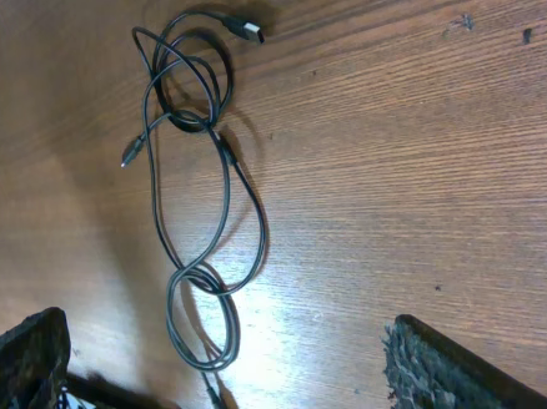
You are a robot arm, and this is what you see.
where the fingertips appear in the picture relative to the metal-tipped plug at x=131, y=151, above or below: below
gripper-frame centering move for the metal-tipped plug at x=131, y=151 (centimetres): left by 9.7 / down by 6.0
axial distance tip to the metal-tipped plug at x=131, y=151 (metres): 0.290
